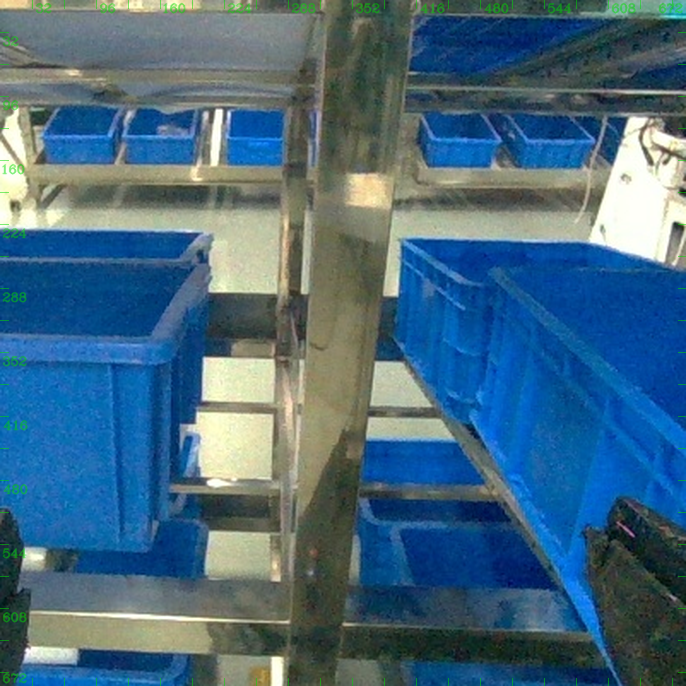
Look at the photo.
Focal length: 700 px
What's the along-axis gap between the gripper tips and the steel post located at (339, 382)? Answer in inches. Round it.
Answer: 10 in.
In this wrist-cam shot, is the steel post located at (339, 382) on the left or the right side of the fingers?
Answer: Right.
